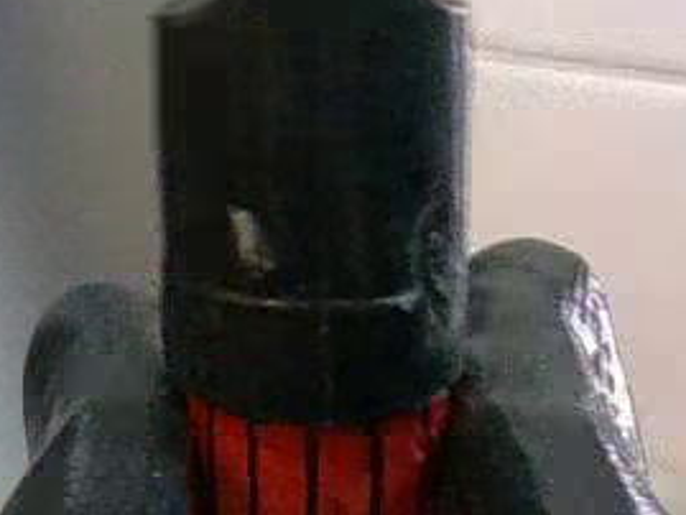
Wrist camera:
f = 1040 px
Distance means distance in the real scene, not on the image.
Q: Straight-line distance, the spot at pixel x=279, y=138 to the spot at pixel x=80, y=416?
A: Around 2.7 cm.
Q: Work out how far the spot at pixel x=381, y=284 is from the spot at pixel x=93, y=355.
A: Straight line: 2.8 cm.
Q: please estimate depth for the spot at pixel x=80, y=416
A: The depth is 7.6 cm.
Q: Who's closer to the camera, the spot at pixel x=674, y=123 or the spot at pixel x=93, y=355?
A: Should be the spot at pixel x=93, y=355.
Q: Tell me how far into the scene the spot at pixel x=396, y=472 sits, measured from the camera.
A: Close to 7.5 cm.
